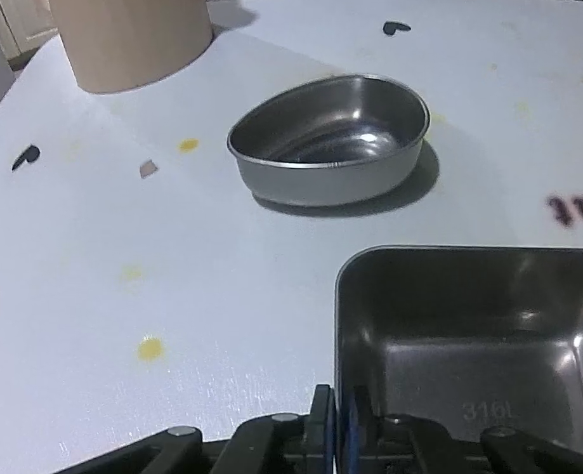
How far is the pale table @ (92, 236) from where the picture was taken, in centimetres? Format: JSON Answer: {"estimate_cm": 29.5}
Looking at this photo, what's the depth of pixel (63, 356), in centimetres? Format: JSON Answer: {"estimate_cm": 24.2}
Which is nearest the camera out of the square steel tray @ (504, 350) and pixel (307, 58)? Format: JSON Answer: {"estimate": "square steel tray @ (504, 350)"}
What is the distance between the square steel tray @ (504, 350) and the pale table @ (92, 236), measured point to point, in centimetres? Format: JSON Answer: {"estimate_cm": 25.8}
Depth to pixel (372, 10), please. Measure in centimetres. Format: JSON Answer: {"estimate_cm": 44.7}
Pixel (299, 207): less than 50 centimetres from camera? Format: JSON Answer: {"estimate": true}
